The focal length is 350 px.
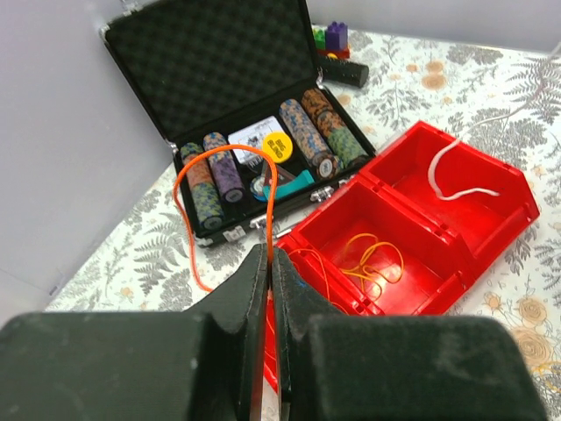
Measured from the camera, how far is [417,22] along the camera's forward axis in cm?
68.7

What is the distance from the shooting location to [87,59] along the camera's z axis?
0.479 m

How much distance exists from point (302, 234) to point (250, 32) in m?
0.338

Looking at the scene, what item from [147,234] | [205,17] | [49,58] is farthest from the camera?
[147,234]

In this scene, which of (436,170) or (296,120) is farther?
(296,120)

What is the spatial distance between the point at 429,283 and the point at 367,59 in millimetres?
464

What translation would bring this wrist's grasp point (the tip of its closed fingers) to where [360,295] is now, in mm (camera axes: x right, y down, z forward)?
(92, 66, 207)

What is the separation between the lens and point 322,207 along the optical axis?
421 mm

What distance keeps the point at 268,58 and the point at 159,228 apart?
33.6 centimetres

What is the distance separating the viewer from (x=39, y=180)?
0.479 m

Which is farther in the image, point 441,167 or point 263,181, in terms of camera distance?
point 263,181

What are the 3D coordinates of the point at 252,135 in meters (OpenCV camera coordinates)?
(-0.037, -0.134, 0.591)

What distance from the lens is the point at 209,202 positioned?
20.28 inches

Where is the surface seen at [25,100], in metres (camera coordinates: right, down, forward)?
(-0.317, -0.145, 0.435)

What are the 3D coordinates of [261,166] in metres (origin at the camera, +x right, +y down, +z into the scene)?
(-0.020, -0.078, 0.564)

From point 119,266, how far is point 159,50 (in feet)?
1.116

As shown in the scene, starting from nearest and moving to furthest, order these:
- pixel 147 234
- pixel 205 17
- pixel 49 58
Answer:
pixel 49 58 < pixel 205 17 < pixel 147 234

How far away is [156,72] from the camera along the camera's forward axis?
53.5cm

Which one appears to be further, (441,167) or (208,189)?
(208,189)

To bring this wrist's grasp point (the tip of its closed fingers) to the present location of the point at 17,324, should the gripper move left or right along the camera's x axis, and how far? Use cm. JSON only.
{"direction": "left", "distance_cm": 2.4}

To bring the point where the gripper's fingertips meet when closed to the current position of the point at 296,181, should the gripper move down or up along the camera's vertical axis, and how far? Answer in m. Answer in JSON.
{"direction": "up", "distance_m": 0.067}

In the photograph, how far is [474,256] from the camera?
380mm

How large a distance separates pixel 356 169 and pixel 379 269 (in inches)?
5.70

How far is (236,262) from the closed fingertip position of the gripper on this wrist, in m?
0.360

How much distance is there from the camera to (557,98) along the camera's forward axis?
1.715 ft

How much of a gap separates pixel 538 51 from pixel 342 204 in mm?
480

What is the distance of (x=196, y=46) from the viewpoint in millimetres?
528
